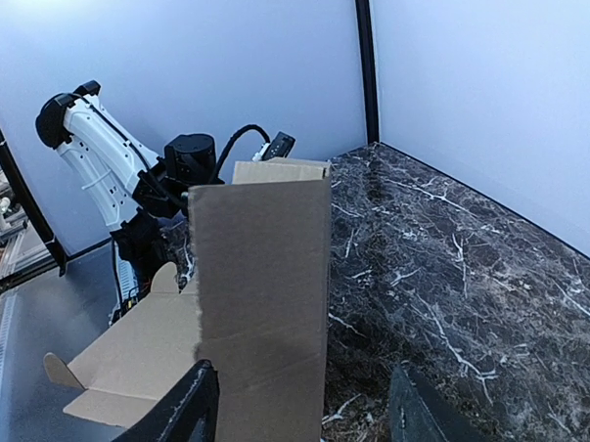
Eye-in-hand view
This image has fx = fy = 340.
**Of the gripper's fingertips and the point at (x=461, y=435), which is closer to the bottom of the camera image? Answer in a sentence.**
The point at (x=461, y=435) is closer to the bottom edge than the gripper's fingertips.

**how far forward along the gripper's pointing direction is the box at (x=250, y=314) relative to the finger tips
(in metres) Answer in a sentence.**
The gripper's remaining advance to be level with the box at (x=250, y=314) is 0.037 metres.

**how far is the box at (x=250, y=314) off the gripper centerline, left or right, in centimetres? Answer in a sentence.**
Relative to the jaws, the side-to-side position of the box at (x=250, y=314) is 2.2 centimetres left.

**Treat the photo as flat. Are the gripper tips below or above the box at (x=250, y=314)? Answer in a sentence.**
The gripper tips appear below the box at (x=250, y=314) in the photo.

